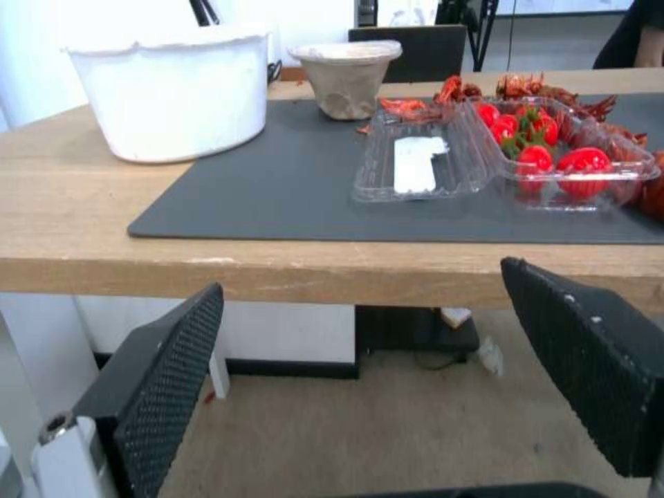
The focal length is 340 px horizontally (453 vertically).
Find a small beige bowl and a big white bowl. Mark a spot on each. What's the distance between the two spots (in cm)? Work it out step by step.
Small beige bowl: pixel (346, 75), depth ≈ 39.9 cm
Big white bowl: pixel (173, 89), depth ≈ 32.5 cm
Offset in the image plane ≈ 17.4 cm
Depth offset = 39.9 − 32.5 = 7.4 cm
Straight-line distance = √(offset in the image plane² + depth offset²) = √(17.4² + 7.4²) = 18.9 cm
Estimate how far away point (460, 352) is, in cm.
114.7
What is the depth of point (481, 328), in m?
1.269
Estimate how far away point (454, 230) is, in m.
0.232
